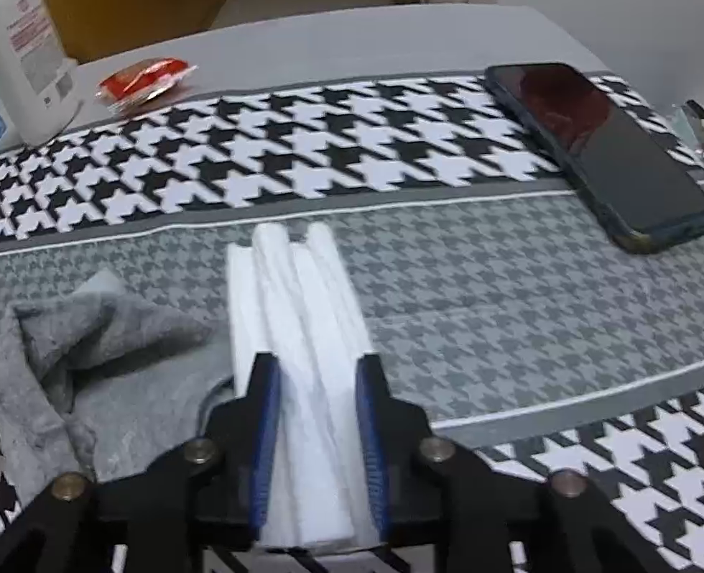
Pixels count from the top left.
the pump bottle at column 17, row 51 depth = 0.215 m.
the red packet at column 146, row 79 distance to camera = 0.268 m.
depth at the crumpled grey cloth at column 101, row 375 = 0.146 m.
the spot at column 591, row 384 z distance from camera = 0.142 m.
